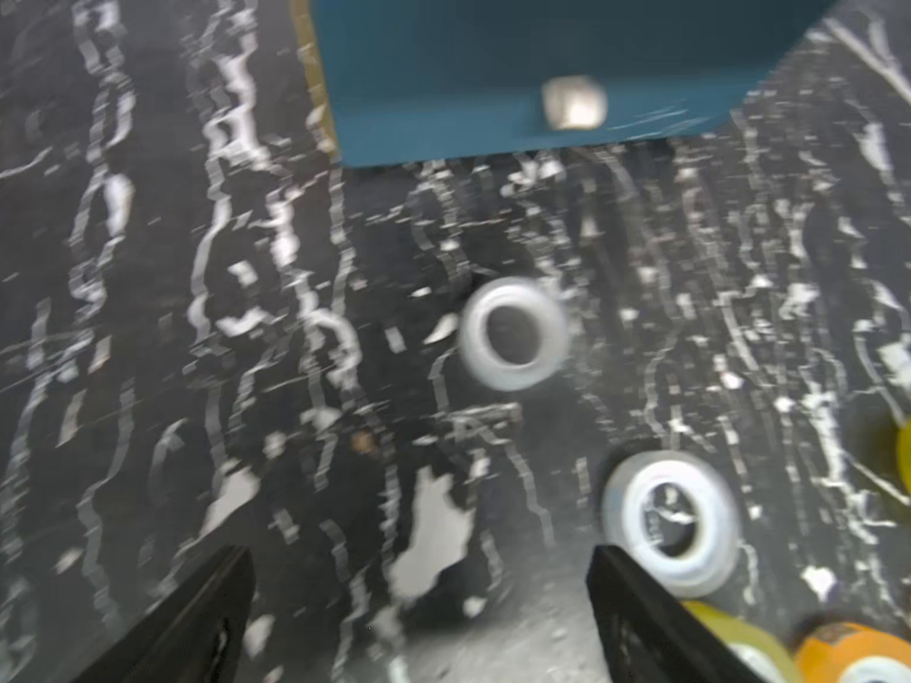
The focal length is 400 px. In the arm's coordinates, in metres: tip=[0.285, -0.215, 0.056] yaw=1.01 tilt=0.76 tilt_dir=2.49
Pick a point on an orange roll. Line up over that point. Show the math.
Orange roll: at (849, 656)
Where the gripper would land: (413, 534)
Offset right in the image ≈ 0.150 m
Offset up in the image ≈ -0.037 m
Image right, in the arm's axes = (cos(yaw), sin(yaw)) = (cos(1.01), sin(1.01)) = (0.532, 0.847)
Image up, in the arm's axes = (-sin(yaw), cos(yaw)) = (-0.847, 0.532)
Move = offset right × image right + offset up × image up = 0.150 × (0.532, 0.847) + (-0.037) × (-0.847, 0.532) = (0.111, 0.107) m
Target = tip + move = (0.285, -0.215) + (0.111, 0.107) = (0.396, -0.108) m
Distance to move = √(0.111² + 0.107²) = 0.154 m
Lined up already (within 0.02 m)? 0.154 ≥ 0.02, so no
